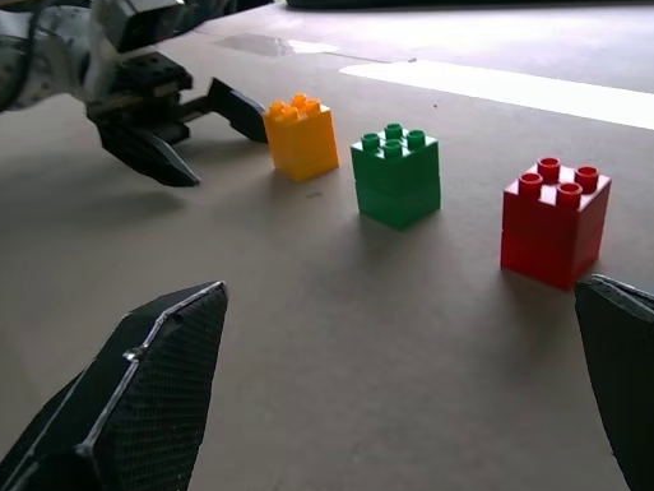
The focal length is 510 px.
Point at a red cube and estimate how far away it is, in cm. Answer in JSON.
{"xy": [555, 219], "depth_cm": 19.1}
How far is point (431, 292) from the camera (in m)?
0.209
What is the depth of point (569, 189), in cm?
19.0
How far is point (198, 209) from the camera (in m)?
0.296
